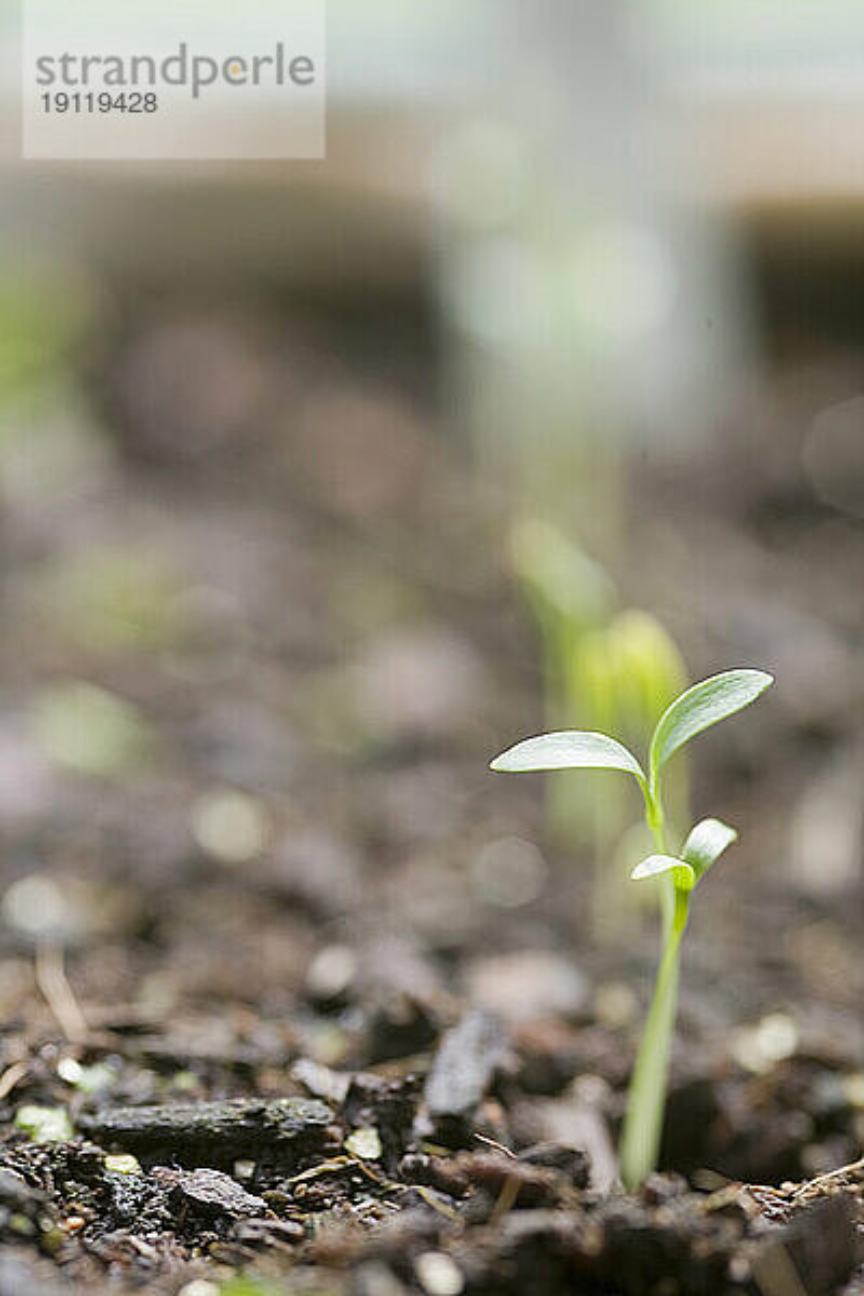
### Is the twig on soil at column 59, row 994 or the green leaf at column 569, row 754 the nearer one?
The green leaf.

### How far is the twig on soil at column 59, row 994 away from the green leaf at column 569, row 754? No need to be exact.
Approx. 7 cm.

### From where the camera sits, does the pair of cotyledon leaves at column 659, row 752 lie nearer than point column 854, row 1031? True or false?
True.

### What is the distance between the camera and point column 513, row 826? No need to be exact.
Approx. 27 cm.

